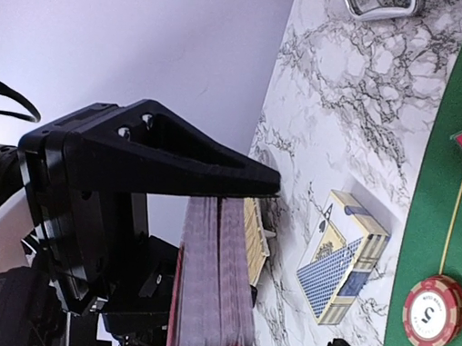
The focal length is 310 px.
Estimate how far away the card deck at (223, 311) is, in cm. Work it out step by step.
True span ≈ 1.8 cm
Endpoints: (171, 307), (253, 314)
Span in the image = √((253 − 171)² + (314 − 307)²) = 82 px
Depth = focal length × true span ÷ span in the image = 310 × 1.8 ÷ 82 = 6.8 cm
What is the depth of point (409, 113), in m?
0.190
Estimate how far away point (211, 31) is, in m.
0.476
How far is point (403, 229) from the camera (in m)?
0.186
